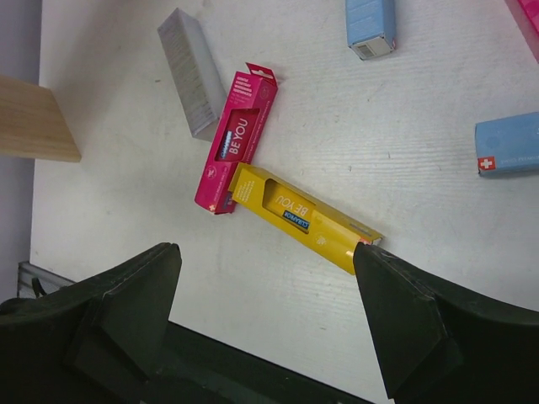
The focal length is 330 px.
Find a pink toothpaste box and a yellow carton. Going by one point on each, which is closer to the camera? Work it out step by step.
Pink toothpaste box: pixel (253, 90), depth ≈ 35.7 cm
Yellow carton: pixel (317, 225), depth ≈ 31.2 cm
Depths: 31.2 < 35.7
Closer: yellow carton
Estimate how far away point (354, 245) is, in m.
0.290
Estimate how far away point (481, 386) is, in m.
0.064
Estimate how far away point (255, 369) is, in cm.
39.0
